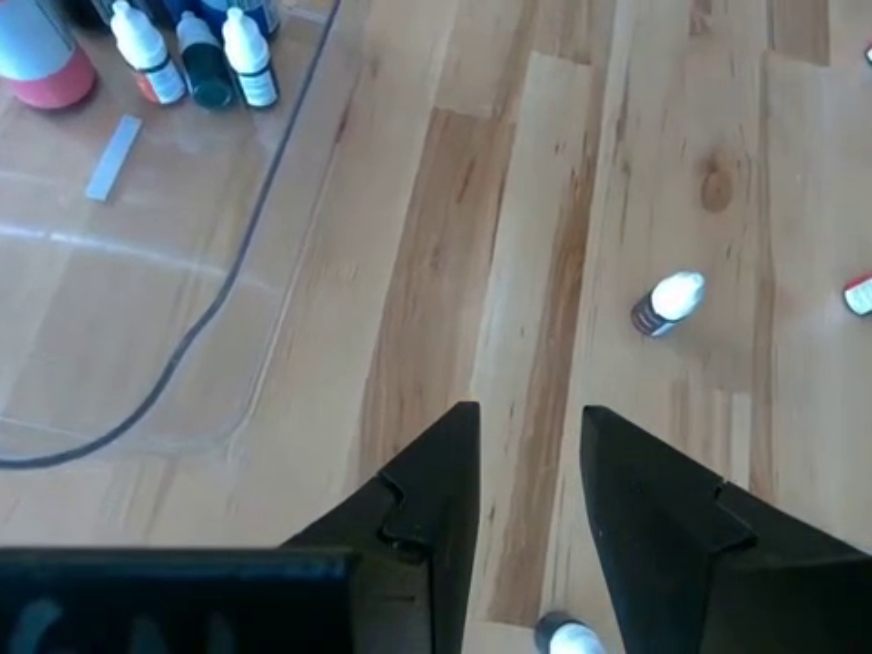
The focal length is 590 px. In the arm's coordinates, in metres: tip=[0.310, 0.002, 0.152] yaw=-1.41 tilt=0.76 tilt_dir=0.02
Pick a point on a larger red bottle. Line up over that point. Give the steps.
Larger red bottle: at (17, 33)
Where the gripper would land: (464, 515)
Offset right in the picture ≈ -0.186 m
Offset up in the picture ≈ 0.172 m
Picture right, in the arm's axes = (cos(yaw), sin(yaw)) = (cos(-1.41), sin(-1.41)) = (0.160, -0.987)
Picture up, in the arm's axes = (-sin(yaw), cos(yaw)) = (0.987, 0.160)
Move = offset right × picture right + offset up × picture up = -0.186 × (0.160, -0.987) + 0.172 × (0.987, 0.160) = (0.140, 0.211) m
Target = tip + move = (0.310, 0.002) + (0.140, 0.211) = (0.450, 0.213) m
Distance to move = √(0.140² + 0.211²) = 0.253 m
Lined up to begin with (within 0.02 m)? 0.253 ≥ 0.02, so no
